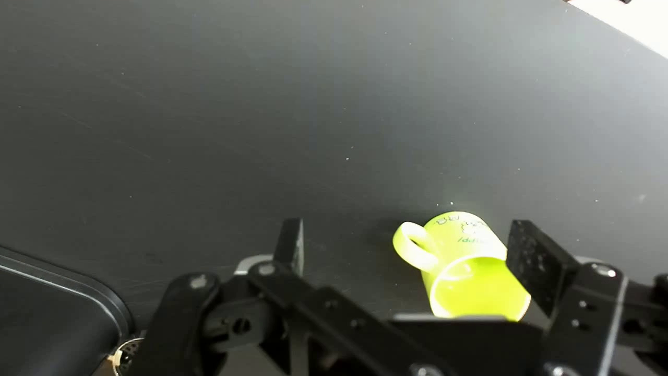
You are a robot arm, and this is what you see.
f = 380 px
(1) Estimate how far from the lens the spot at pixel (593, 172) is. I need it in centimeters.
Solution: Approximately 39.0 centimetres.
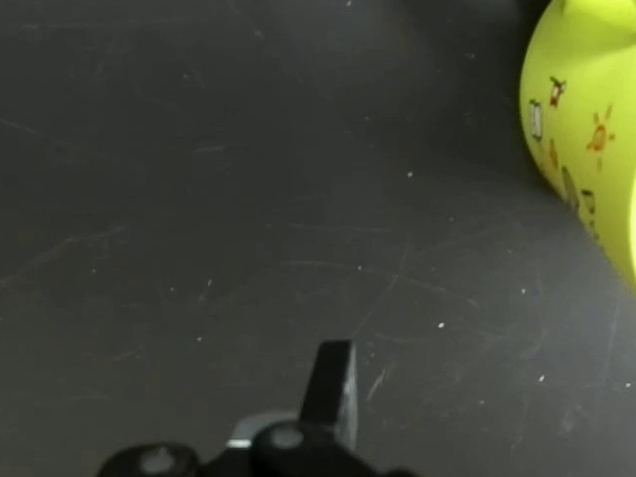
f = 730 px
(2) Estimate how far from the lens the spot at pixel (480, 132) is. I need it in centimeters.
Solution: Approximately 22.0 centimetres.
